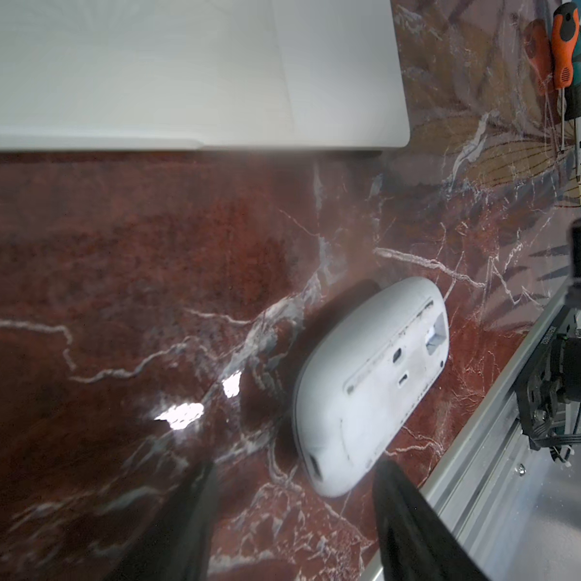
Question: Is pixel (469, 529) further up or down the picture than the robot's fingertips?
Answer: Down

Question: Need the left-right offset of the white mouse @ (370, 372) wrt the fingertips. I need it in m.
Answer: Right by 0.030m

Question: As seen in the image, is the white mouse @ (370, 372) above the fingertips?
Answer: Yes

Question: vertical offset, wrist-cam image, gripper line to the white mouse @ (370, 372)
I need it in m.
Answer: Up by 0.004m

